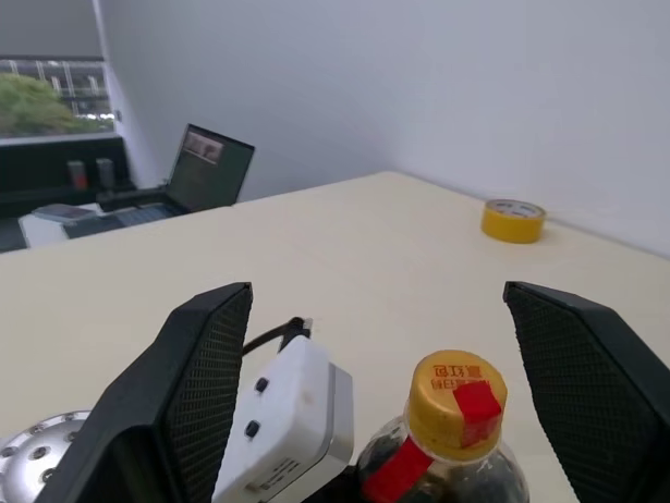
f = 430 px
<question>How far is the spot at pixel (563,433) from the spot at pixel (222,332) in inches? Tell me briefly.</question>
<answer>2.6 inches or so.</answer>
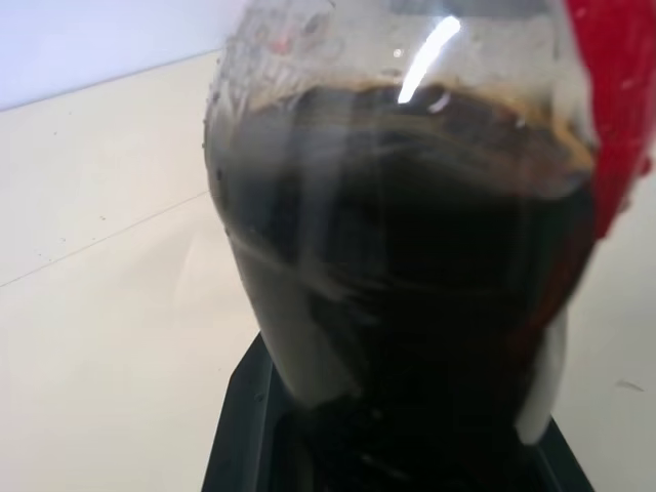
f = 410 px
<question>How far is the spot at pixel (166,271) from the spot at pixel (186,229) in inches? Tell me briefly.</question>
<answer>1.4 inches or so.</answer>
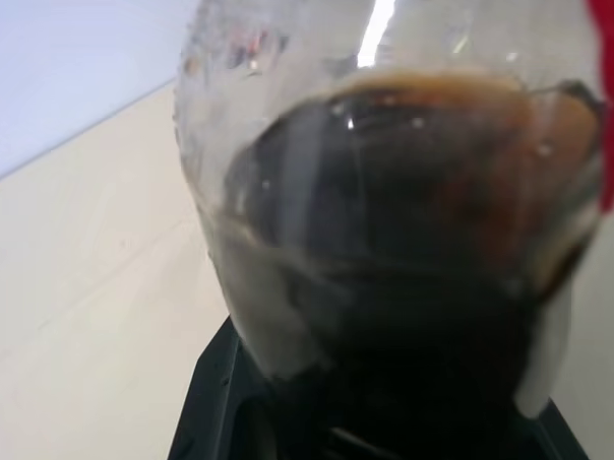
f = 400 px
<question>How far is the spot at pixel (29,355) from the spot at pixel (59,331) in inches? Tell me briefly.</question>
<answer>0.7 inches or so.</answer>
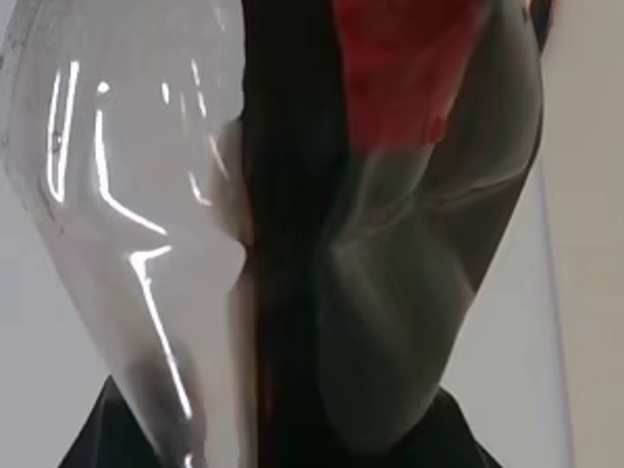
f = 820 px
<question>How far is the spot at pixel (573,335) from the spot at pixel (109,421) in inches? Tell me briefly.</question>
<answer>20.1 inches or so.</answer>
